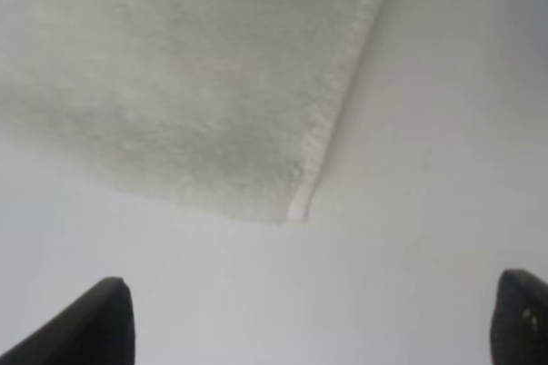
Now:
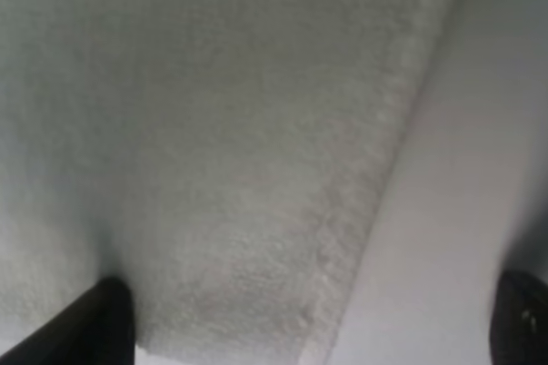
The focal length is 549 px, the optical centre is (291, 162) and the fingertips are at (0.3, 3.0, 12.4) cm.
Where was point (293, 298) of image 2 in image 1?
[288, 154]
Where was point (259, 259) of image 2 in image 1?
[263, 120]
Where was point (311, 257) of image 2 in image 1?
[302, 124]
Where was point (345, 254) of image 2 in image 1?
[327, 119]
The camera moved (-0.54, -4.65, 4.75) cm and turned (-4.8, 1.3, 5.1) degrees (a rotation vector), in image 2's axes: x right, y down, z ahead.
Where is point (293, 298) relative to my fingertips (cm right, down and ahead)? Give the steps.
Match in image 1: (288, 154)
Lens distortion: small
Without the rotation = (288, 154) rotated by (4.8, -1.3, -5.1) degrees = (273, 109)
Disparity in y = 109 - 298 = -189 px
Pixels from centre = 109 - 162 = -53 px
Depth = (focal length * move down - pixels from centre * move ahead) / disparity = (549 * (-4.65) - (-53) * 4.75) / (-189) = (-2552.85 - (-251.75)) / (-189) = -2301.1 / (-189) = 12.2 cm
Right of the camera = (x - centre x) * depth / focal length = (293 - 291) * 12.2 / 549 = 0.0 cm
Down from the camera = (y - centre y) * depth / focal length = (298 - 162) * 12.2 / 549 = 3.0 cm
From the fingertips = (right, down, depth) - fingertips = (0.0, 3.0, 12.2) - (0.3, 3.0, 12.4) = (-0.3, 0.0, -0.2) cm
Is that point where the fingertips would close? yes
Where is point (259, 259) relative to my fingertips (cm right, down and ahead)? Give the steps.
Match in image 1: (263, 120)
Lens distortion: small
Without the rotation = (263, 120) rotated by (4.8, -1.3, -5.1) degrees = (244, 77)
Disparity in y = 77 - 259 = -182 px
Pixels from centre = 77 - 162 = -85 px
Depth = (focal length * move down - pixels from centre * move ahead) / disparity = (549 * (-4.65) - (-85) * 4.75) / (-182) = (-2552.85 - (-403.75)) / (-182) = -2149.1 / (-182) = 11.8 cm
Right of the camera = (x - centre x) * depth / focal length = (259 - 291) * 11.8 / 549 = -0.7 cm
Down from the camera = (y - centre y) * depth / focal length = (259 - 162) * 11.8 / 549 = 2.1 cm
From the fingertips = (right, down, depth) - fingertips = (-0.7, 2.1, 11.8) - (0.3, 3.0, 12.4) = (-1.0, -0.9, -0.6) cm
Is that point where the fingertips would close? maybe
